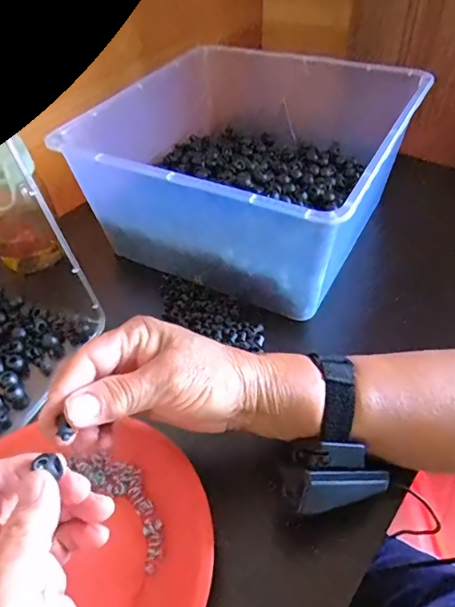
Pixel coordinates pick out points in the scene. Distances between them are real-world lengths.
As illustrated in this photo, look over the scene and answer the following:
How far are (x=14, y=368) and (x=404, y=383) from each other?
32.6 centimetres

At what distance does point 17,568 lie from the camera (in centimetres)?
18.1

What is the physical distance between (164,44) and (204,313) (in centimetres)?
84.4

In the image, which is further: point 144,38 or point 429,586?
point 144,38

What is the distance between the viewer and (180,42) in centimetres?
102.4

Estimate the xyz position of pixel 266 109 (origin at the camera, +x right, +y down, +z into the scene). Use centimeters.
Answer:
(5.2, -25.8, 60.3)

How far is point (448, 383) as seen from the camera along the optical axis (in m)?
0.303

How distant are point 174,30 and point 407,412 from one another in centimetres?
101.0

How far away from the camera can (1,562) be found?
0.181 m

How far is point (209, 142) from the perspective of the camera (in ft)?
1.968

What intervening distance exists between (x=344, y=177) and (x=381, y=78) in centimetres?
11.4

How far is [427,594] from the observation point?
16.52 inches

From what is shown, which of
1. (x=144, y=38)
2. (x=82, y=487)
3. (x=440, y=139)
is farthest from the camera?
(x=144, y=38)

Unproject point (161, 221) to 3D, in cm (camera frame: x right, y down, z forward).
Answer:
(-6.3, -7.9, 43.6)

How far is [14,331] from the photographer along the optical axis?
1.429 feet

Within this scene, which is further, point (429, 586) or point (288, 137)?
point (288, 137)

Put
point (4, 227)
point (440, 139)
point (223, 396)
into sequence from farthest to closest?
point (440, 139) → point (4, 227) → point (223, 396)

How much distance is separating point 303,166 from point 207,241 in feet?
0.645

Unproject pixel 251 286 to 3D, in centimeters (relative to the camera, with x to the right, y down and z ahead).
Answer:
(2.4, -1.7, 43.9)

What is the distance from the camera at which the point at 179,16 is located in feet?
3.223

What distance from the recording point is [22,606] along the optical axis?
174 millimetres

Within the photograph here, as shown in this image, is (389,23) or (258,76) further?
(389,23)

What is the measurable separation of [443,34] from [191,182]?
46.9 centimetres
